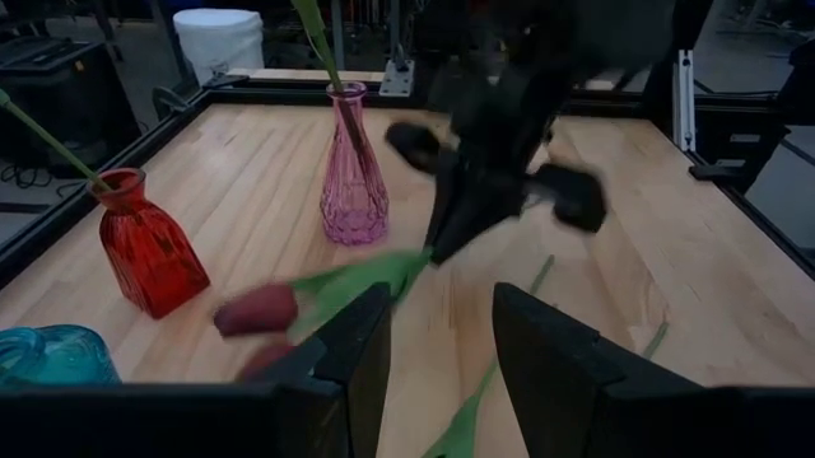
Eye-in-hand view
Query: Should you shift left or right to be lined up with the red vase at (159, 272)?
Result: Left.
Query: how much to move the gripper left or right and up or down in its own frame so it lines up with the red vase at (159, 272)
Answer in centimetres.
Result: Left by 21 centimeters, then down by 9 centimeters.
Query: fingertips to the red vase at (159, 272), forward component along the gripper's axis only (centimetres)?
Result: Roughly 20 centimeters.
